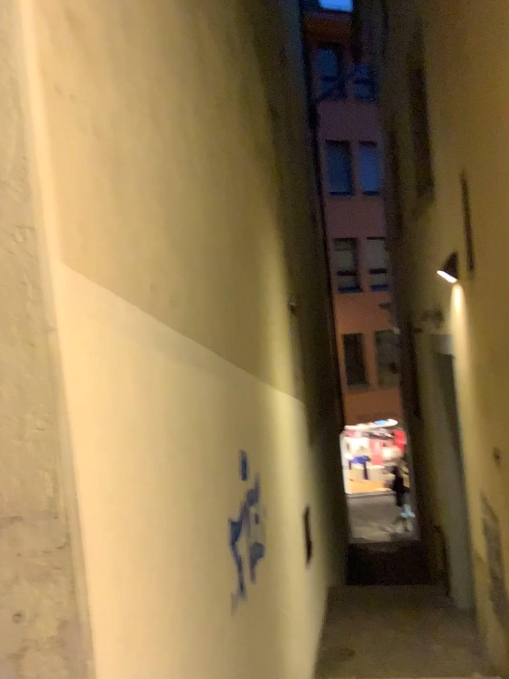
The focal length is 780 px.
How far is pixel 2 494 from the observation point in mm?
1727

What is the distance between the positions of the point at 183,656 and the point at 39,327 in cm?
125

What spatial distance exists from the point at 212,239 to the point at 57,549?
2004 millimetres

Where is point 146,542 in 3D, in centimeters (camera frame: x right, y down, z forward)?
(-30, 56, 214)

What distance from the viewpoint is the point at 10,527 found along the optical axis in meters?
1.73

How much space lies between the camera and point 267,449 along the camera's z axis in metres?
4.42

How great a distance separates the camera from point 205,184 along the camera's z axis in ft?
11.1

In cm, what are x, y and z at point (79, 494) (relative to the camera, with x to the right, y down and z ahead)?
(-38, 34, 168)

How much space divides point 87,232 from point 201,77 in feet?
5.95

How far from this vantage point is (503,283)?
3321mm

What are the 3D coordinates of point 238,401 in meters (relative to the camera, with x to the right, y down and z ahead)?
(-0.08, 0.30, 3.73)

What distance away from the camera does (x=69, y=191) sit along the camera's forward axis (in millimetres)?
1782

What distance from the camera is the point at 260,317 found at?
187 inches

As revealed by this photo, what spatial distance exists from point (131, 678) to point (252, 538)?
71.4 inches

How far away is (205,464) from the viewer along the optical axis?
2951 millimetres

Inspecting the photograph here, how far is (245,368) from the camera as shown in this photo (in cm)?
406
